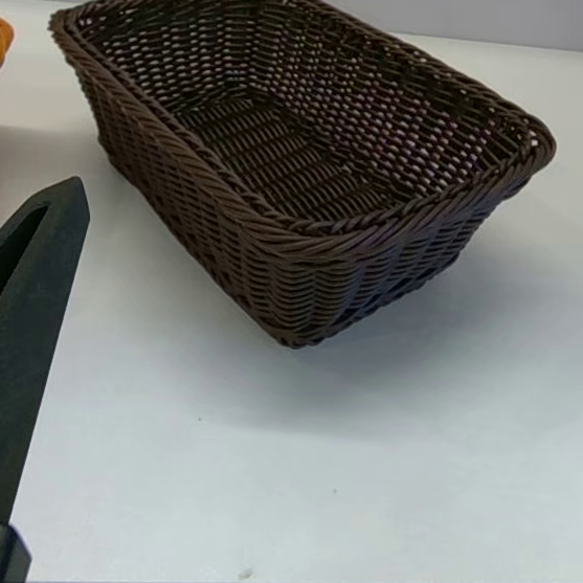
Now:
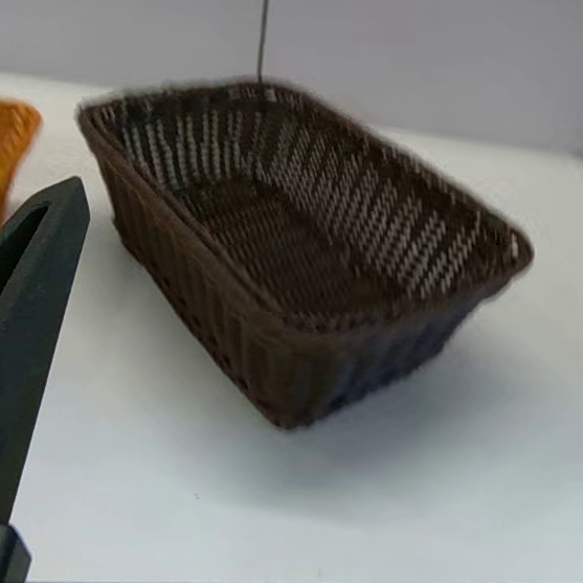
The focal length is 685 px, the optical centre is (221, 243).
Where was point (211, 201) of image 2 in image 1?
[203, 112]
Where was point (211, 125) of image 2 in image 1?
[199, 32]
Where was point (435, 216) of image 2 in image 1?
[445, 113]
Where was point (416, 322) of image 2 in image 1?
[429, 224]
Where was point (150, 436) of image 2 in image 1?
[147, 361]
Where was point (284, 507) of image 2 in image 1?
[294, 427]
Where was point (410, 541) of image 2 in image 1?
[430, 457]
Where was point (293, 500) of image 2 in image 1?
[303, 420]
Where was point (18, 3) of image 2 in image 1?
out of view
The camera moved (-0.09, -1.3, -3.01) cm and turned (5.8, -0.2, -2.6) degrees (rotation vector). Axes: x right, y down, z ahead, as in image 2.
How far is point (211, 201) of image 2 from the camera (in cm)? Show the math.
Same point in image 1: (203, 112)
Lens distortion: small
Without the rotation = (203, 112) rotated by (-5.8, 0.2, 2.6) degrees = (210, 182)
Disparity in y = 182 - 201 = -19 px
Pixels from centre = 182 - 243 = -61 px
Depth = (focal length × move down - pixels from centre × move ahead) / disparity = (685 × (-1.3) - (-61) × (-3.01)) / (-19) = (-890.5 - 183.61) / (-19) = -1074.11 / (-19) = 56.5 cm
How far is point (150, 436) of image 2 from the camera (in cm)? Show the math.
Same point in image 1: (147, 361)
Lens distortion: small
Without the rotation = (147, 361) rotated by (-5.8, 0.2, 2.6) degrees = (141, 430)
Disparity in x = 141 - 150 = -9 px, too small to triangulate
Depth ≈ 38.1 cm
